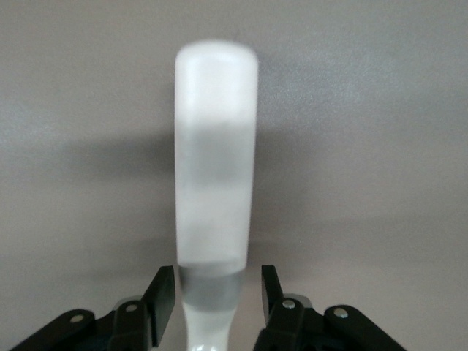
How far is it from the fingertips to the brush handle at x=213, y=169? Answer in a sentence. From the end effector fingertips to the brush handle at x=213, y=169 it is 70 mm.
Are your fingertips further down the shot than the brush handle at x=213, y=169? Yes.
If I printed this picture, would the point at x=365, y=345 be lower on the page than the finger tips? Yes.
